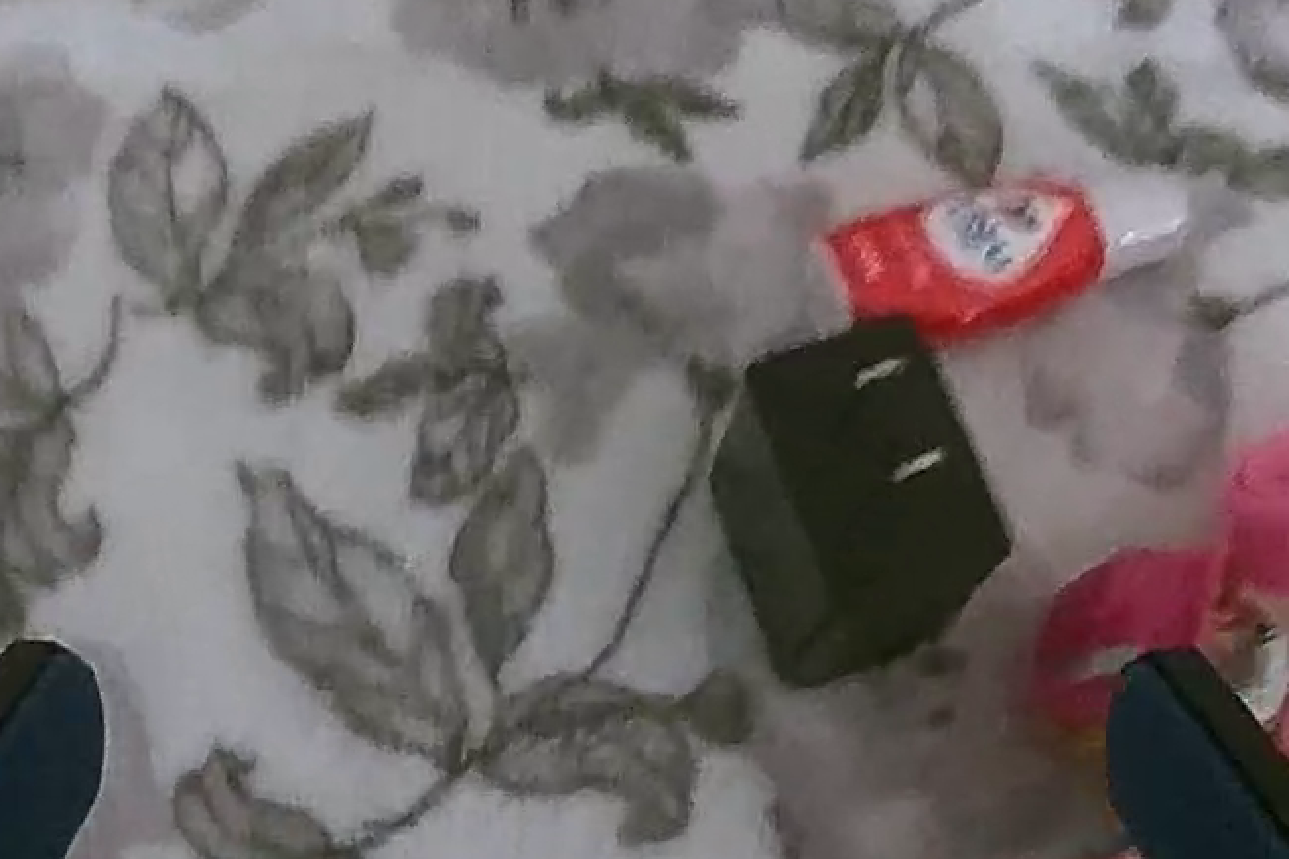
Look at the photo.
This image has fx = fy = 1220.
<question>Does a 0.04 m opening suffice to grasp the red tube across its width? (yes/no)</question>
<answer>Yes</answer>
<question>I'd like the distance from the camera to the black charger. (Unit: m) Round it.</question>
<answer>0.16</answer>
